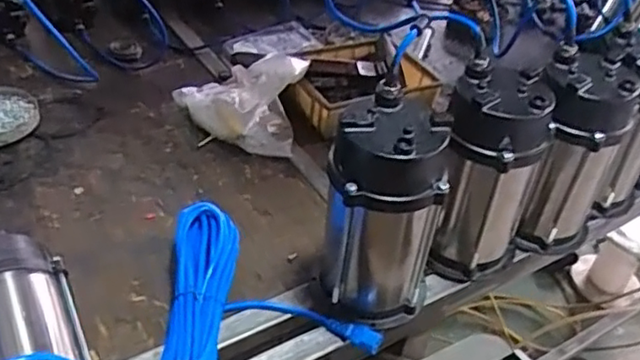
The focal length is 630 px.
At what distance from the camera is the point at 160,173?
90.9cm

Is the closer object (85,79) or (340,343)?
(340,343)

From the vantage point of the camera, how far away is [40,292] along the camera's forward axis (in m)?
0.61

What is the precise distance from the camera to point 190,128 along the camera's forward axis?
1.00 m

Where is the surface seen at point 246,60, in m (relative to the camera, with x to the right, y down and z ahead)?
(-0.113, -0.184, 0.969)

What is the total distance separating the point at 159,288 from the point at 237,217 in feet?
0.48

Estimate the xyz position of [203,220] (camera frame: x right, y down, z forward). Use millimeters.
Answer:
(-144, 51, 776)

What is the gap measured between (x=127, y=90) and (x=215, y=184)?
30.8 cm

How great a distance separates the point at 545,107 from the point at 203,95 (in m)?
0.55

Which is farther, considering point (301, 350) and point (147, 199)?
point (147, 199)

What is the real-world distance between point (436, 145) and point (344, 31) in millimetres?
666

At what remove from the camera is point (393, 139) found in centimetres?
61.6

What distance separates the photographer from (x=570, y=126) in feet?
2.35

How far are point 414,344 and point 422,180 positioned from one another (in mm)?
308

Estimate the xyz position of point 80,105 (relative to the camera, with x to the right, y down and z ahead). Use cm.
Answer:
(-38.5, -12.0, 101.0)

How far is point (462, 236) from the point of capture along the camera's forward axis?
30.91 inches

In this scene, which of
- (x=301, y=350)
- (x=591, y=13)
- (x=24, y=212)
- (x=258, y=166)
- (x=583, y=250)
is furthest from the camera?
(x=583, y=250)

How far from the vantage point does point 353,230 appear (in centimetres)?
66.0

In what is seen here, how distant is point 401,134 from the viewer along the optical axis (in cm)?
61.4

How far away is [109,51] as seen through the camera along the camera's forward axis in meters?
1.12

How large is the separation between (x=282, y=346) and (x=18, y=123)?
0.55 metres

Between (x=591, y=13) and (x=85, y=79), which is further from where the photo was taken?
(x=591, y=13)

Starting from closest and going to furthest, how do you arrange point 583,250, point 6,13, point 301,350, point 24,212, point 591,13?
point 301,350 → point 24,212 → point 6,13 → point 591,13 → point 583,250
